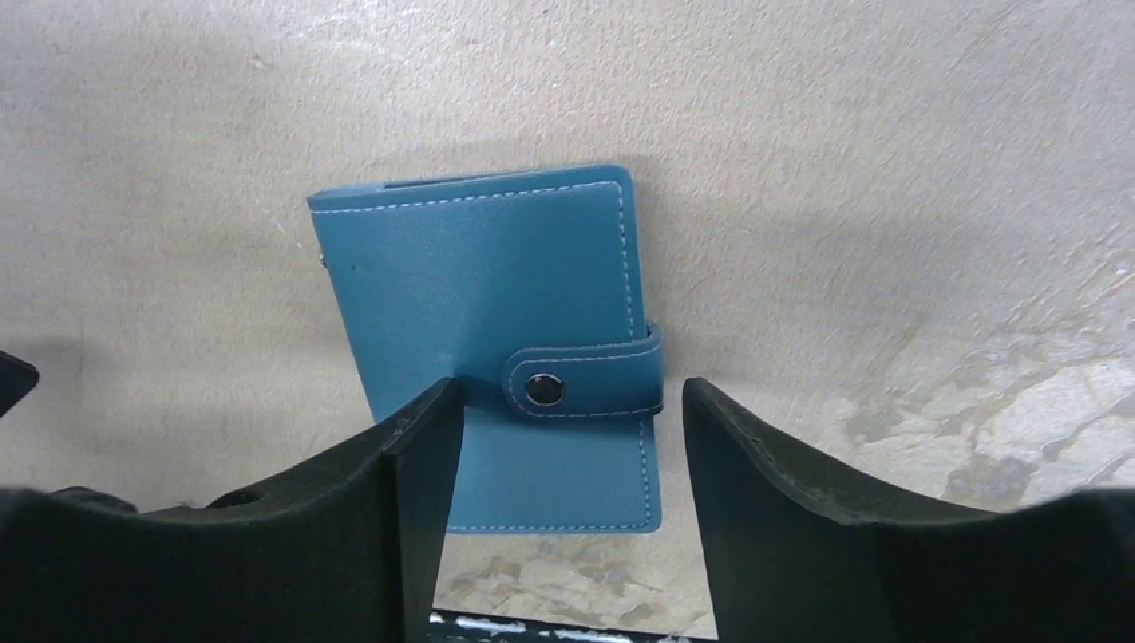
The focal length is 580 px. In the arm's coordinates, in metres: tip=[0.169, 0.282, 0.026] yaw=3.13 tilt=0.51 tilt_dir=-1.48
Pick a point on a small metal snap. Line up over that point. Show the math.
Small metal snap: at (541, 387)
Where the gripper would land: (572, 390)
Offset right in the image ≈ -0.008 m
Offset up in the image ≈ 0.003 m
Image right, in the arm's axes = (cos(yaw), sin(yaw)) = (cos(3.13), sin(3.13)) = (-1.000, 0.012)
Image up, in the arm's axes = (-sin(yaw), cos(yaw)) = (-0.012, -1.000)
Move = offset right × image right + offset up × image up = -0.008 × (-1.000, 0.012) + 0.003 × (-0.012, -1.000) = (0.008, -0.003) m
Goal = tip + move = (0.169, 0.282) + (0.008, -0.003) = (0.177, 0.279) m
Distance to move = √(0.008² + (-0.003)²) = 0.009 m
Lined up already (within 0.02 m)? 0.009 < 0.02, so yes
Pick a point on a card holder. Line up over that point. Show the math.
Card holder: at (486, 273)
Where the gripper would land: (572, 390)
Offset right in the image ≈ -0.019 m
Offset up in the image ≈ 0.032 m
Image right, in the arm's axes = (cos(yaw), sin(yaw)) = (cos(3.13), sin(3.13)) = (-1.000, 0.012)
Image up, in the arm's axes = (-sin(yaw), cos(yaw)) = (-0.012, -1.000)
Move = offset right × image right + offset up × image up = -0.019 × (-1.000, 0.012) + 0.032 × (-0.012, -1.000) = (0.019, -0.032) m
Goal = tip + move = (0.169, 0.282) + (0.019, -0.032) = (0.188, 0.250) m
Distance to move = √(0.019² + (-0.032)²) = 0.037 m
Lined up already (within 0.02 m)? 0.037 ≥ 0.02, so no
